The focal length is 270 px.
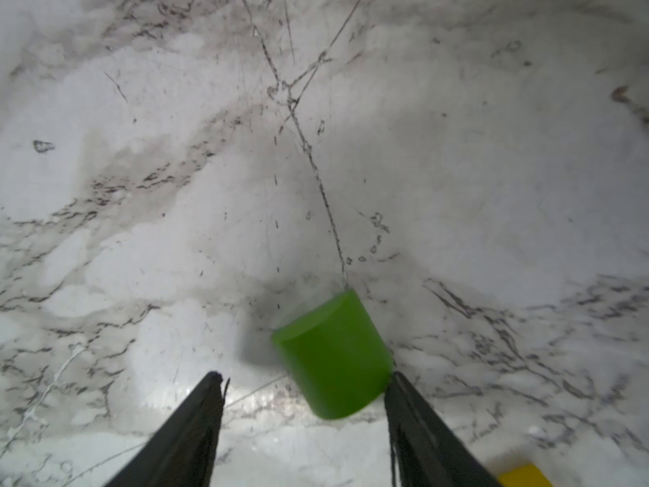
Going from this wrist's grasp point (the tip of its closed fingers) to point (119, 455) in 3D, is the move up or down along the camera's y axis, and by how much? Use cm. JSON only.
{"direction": "down", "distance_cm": 3.3}

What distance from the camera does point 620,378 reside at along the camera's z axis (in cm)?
10.5

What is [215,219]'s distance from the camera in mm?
101

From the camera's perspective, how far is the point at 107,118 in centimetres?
9.8

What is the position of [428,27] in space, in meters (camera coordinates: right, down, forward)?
(0.035, -0.069, 0.095)

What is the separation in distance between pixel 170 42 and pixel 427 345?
0.141 m

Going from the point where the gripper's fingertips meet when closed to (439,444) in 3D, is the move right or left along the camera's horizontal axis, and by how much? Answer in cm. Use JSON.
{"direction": "right", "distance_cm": 3.3}

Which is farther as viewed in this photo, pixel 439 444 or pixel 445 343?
pixel 445 343

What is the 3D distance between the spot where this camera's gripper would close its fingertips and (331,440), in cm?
2.7

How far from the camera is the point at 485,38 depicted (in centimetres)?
9.5

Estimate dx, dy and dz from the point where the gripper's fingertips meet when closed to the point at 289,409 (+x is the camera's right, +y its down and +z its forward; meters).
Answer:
(-0.008, 0.011, 0.011)

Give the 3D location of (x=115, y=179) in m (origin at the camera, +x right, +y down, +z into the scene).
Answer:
(-0.081, -0.023, 0.100)

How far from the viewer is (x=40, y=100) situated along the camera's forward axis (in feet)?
0.321

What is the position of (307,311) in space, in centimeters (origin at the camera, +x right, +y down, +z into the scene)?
(-0.7, 2.4, 10.4)

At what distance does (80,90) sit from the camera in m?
0.097

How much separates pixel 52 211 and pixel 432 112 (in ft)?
0.488

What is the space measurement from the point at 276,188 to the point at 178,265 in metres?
0.047

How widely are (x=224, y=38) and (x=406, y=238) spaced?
0.094 m

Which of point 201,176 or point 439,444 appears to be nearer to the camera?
point 439,444

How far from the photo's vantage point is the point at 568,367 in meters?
0.104

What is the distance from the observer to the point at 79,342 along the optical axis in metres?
0.106

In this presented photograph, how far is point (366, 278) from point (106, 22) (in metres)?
0.132

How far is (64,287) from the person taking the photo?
104mm

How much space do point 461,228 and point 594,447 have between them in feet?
0.291

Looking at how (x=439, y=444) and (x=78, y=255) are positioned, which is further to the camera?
(x=78, y=255)
